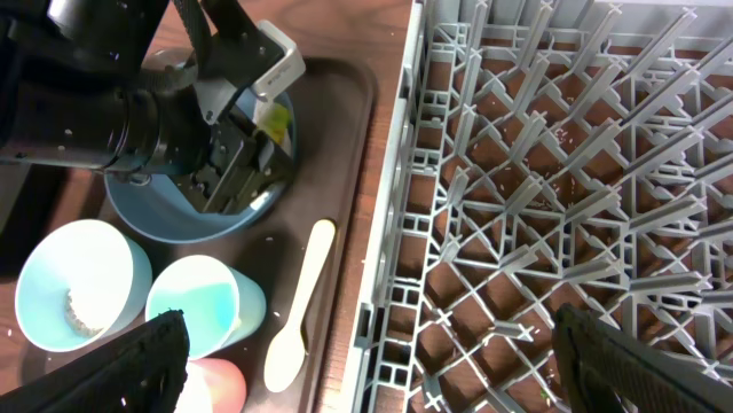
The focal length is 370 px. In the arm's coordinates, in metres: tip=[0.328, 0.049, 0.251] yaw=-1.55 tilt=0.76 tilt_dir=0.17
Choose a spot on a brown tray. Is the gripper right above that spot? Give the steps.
Brown tray: pixel (332, 93)
Where the gripper would land: (402, 333)
Gap right in the picture: about -0.072 m
Gap up in the picture: about 0.254 m
Picture right, in the arm's axes = (cos(yaw), sin(yaw)) = (cos(-1.55), sin(-1.55)) = (0.021, -1.000)
Picture up, in the arm's axes = (-sin(yaw), cos(yaw)) = (1.000, 0.021)
Move = gap right * picture right + gap up * picture up = -0.072 * (0.021, -1.000) + 0.254 * (1.000, 0.021) = (0.252, 0.077) m
Goal = tip + move = (0.328, 0.049) + (0.252, 0.077) = (0.580, 0.126) m
Distance to move = sqrt(0.252^2 + 0.077^2) = 0.264 m
Lined up (within 0.02 m)? 0.264 >= 0.02, so no
